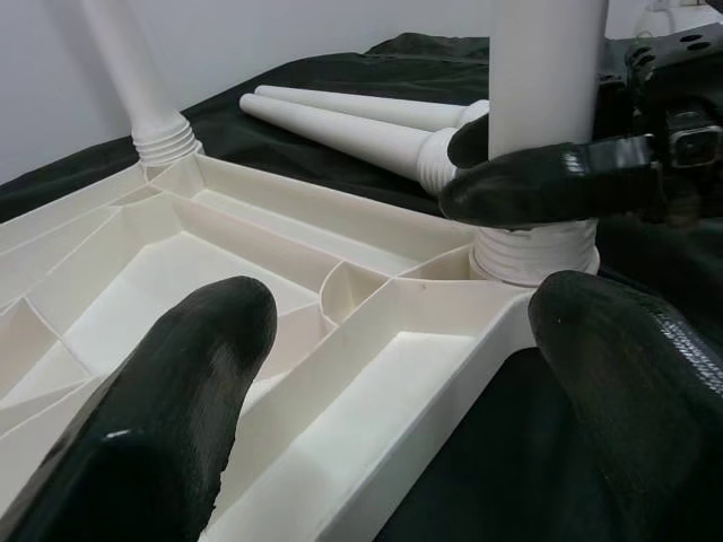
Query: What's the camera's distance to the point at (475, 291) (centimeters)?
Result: Approximately 18.7 centimeters
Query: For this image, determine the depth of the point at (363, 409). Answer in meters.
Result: Approximately 0.169 meters
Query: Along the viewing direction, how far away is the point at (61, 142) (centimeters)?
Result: Approximately 49.4 centimeters
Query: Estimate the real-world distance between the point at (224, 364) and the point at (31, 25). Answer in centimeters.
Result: Approximately 54.4 centimeters
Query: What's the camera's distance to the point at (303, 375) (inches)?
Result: Approximately 6.7 inches
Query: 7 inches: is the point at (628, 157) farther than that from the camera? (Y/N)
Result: N
